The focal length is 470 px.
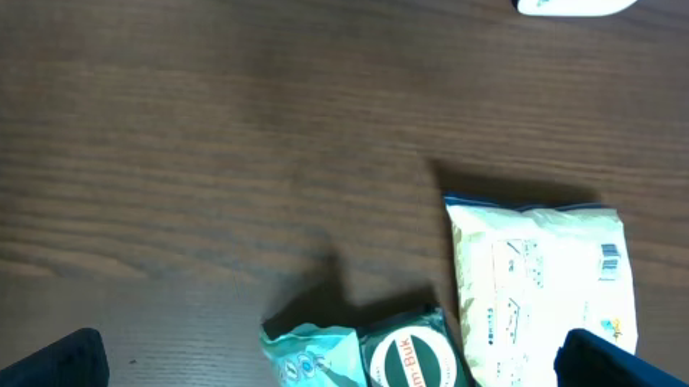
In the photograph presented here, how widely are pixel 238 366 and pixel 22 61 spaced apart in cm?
24.9

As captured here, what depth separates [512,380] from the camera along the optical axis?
0.277 m

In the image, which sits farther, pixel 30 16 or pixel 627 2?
pixel 627 2

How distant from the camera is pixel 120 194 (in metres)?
0.304

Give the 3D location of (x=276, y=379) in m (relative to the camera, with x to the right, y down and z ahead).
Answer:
(-0.046, 0.123, 0.308)

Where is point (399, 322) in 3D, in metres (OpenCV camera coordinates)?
(0.036, 0.084, 0.305)

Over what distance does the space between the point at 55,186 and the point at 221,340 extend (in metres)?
0.149

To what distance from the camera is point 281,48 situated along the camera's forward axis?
0.326 m

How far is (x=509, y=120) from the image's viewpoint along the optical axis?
1.131ft

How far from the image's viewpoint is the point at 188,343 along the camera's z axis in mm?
303

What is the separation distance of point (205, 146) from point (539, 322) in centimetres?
23.9

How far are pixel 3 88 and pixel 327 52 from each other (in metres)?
0.218

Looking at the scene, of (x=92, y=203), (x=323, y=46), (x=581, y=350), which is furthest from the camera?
(x=323, y=46)

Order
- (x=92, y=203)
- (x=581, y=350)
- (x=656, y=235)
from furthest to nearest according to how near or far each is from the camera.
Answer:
1. (x=656, y=235)
2. (x=92, y=203)
3. (x=581, y=350)

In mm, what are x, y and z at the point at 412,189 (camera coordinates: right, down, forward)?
(48, -3, 331)

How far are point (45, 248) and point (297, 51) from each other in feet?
0.699

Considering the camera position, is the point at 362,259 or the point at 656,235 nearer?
the point at 362,259

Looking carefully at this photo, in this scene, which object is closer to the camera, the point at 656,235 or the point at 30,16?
the point at 30,16

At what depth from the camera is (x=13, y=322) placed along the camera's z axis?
0.947 feet

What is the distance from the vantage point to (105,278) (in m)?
0.299

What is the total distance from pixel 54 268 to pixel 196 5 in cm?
20.1

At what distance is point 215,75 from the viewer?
1.044ft

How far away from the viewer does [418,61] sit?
1.112 feet
